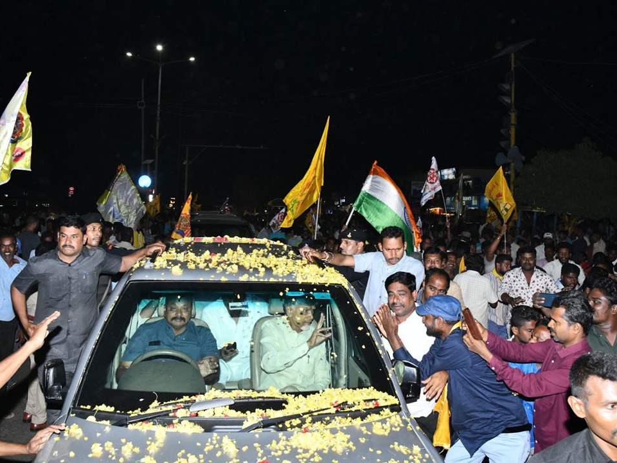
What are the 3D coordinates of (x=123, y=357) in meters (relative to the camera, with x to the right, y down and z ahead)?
(-1.12, 0.76, 3.92)

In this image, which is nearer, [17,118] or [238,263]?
[238,263]

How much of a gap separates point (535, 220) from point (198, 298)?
29.6m

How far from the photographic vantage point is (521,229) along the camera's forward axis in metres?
26.8

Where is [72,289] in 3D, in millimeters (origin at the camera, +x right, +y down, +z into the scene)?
(-1988, 484, 5441)

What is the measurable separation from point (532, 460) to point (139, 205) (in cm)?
1102

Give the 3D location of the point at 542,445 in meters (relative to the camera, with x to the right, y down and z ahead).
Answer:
(1.53, 1.40, 4.24)

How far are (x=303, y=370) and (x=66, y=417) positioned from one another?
4.80ft

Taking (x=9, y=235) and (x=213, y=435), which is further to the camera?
(x=9, y=235)

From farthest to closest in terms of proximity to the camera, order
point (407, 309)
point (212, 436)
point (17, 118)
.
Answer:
point (17, 118) → point (407, 309) → point (212, 436)

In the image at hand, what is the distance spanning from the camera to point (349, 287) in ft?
13.6

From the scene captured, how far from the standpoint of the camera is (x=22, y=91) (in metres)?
5.78

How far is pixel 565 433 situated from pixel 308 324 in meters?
1.75

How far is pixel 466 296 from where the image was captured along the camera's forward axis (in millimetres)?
8016

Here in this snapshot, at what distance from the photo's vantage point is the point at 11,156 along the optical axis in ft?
20.9

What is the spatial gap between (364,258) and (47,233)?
5906 mm

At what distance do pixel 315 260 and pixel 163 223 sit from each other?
54.5 feet

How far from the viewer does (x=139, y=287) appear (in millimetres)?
3844

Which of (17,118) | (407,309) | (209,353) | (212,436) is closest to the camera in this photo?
(212,436)

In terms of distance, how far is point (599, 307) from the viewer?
16.4 ft

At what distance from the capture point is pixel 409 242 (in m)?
8.89

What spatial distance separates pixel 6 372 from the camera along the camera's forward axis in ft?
10.2

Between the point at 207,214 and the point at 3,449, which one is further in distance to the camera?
the point at 207,214
